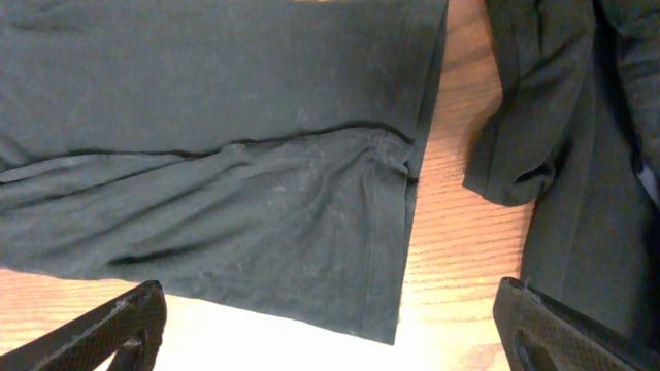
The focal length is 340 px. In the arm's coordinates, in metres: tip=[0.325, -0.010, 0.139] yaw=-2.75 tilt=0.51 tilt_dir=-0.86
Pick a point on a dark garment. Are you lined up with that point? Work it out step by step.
Dark garment: at (217, 120)
Going straight down, the gripper lands at: (363, 243)
Error right in the picture ≈ -0.116 m
Error up in the picture ≈ 0.096 m
Picture right, in the arm's axes = (cos(yaw), sin(yaw)) = (cos(-2.75), sin(-2.75)) = (-0.924, -0.382)
Picture up, in the arm's axes = (-sin(yaw), cos(yaw)) = (0.382, -0.924)
Move = error right × picture right + error up × picture up = -0.116 × (-0.924, -0.382) + 0.096 × (0.382, -0.924) = (0.144, -0.044) m
Target = tip + move = (0.325, -0.010) + (0.144, -0.044) = (0.469, -0.054) m
Length of the move = √(0.144² + (-0.044)²) = 0.151 m
Lined up (within 0.02 m)? 0.151 ≥ 0.02, so no
